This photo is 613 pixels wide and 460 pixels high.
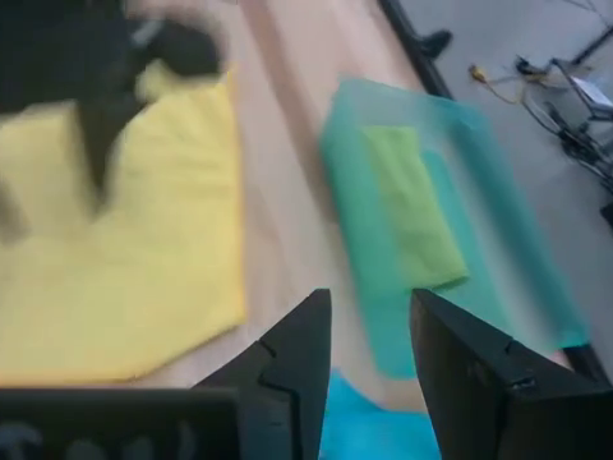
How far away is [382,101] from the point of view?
0.383 meters

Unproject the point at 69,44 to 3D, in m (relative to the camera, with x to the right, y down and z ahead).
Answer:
(-0.077, -0.061, 0.139)

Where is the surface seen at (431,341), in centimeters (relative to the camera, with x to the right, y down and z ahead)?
(2.7, 2.4, 8.7)

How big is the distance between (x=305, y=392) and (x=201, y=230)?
0.842 ft

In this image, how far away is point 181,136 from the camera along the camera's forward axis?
1.112 ft

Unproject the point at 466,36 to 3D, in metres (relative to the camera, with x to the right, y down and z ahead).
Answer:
(1.083, -1.307, 2.731)

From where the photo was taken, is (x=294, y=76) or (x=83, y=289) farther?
(x=294, y=76)

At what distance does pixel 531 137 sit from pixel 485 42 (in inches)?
32.80

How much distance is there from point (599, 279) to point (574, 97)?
5.170ft

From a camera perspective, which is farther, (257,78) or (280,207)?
(257,78)

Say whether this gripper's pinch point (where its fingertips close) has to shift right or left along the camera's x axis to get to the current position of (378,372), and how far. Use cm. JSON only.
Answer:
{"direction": "right", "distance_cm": 3.8}

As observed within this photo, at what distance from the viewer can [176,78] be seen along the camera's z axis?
8.08 inches

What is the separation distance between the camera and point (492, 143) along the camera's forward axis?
1.469 feet

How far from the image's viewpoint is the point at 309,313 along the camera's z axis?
8.6 cm

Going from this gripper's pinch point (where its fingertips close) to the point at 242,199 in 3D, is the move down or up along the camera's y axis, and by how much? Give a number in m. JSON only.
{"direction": "up", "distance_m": 0.043}

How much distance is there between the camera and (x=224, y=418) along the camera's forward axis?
0.035 metres

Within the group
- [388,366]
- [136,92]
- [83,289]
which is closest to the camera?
[136,92]

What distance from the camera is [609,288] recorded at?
202.8 cm

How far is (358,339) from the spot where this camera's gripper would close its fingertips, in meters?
0.220

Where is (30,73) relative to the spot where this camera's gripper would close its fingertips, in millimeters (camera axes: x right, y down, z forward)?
(-108, -70, 33)

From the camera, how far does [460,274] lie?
333 mm

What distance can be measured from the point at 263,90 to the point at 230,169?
107 millimetres

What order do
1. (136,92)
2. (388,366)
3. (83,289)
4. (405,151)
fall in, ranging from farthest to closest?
1. (405,151)
2. (388,366)
3. (83,289)
4. (136,92)

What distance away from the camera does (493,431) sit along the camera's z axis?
0.061 m

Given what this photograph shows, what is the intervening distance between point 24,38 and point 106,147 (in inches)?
3.43

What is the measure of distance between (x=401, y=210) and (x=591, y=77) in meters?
3.602

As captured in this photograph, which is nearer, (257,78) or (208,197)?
(208,197)
